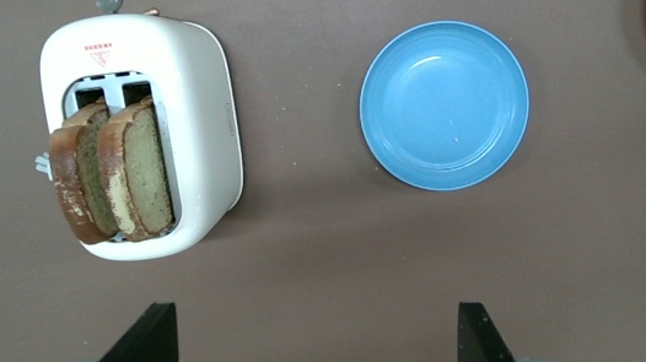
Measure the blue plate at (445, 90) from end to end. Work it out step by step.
True span ≈ 19.7 cm
Edge pixels: (444, 21), (444, 189)
Span in the image = 189 - 21 = 168 px
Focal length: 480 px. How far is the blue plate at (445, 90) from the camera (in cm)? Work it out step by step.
Depth = focal length · true span / span in the image = 480 · 19.7 / 168 = 56.3 cm
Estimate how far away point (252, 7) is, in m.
0.557
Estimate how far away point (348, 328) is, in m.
0.615
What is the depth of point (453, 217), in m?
0.596
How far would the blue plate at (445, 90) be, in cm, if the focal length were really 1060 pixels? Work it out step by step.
Depth = focal length · true span / span in the image = 1060 · 19.7 / 168 = 124.3 cm
